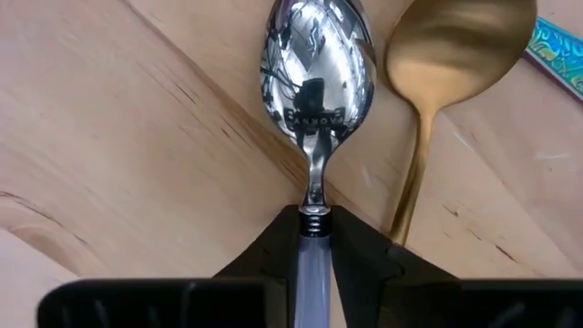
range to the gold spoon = 81 mm
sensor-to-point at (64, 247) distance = 103 mm
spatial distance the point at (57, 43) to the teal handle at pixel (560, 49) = 144 mm
